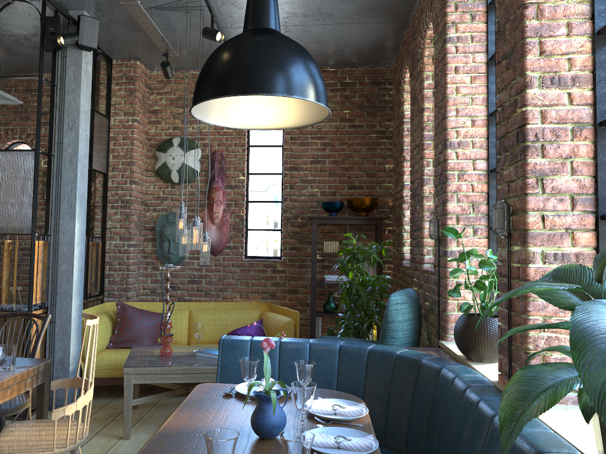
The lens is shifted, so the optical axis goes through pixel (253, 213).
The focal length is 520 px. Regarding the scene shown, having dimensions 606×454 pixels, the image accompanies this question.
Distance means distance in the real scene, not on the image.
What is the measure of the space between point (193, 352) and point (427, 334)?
70.2 inches

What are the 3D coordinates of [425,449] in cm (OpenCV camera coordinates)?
(79, 108, 239)

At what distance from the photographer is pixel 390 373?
108 inches

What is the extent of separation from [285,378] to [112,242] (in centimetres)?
308

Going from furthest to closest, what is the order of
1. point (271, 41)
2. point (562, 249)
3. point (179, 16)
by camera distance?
point (179, 16), point (562, 249), point (271, 41)

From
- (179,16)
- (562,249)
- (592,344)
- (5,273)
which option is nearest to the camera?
(592,344)

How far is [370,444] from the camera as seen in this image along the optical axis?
5.91ft

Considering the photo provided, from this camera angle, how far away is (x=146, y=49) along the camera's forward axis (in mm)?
5273

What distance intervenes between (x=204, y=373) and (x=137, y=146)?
8.98 ft

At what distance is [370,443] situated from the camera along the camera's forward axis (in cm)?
180

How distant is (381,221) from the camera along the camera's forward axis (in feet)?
16.8

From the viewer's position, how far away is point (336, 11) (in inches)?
171

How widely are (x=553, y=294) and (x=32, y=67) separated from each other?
580cm

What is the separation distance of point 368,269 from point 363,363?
2394 millimetres

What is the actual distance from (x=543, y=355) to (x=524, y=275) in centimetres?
29

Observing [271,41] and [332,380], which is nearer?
[271,41]

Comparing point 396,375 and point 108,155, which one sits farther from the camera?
point 108,155

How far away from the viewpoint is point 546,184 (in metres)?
1.93

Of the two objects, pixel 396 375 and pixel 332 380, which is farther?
pixel 332 380

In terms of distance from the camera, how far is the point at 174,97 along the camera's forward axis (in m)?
5.83

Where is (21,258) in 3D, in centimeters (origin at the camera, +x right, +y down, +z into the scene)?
(-265, 51, 594)

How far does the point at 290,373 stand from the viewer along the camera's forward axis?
2.94 m

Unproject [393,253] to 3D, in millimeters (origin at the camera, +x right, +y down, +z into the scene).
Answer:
(1432, 406, 5319)
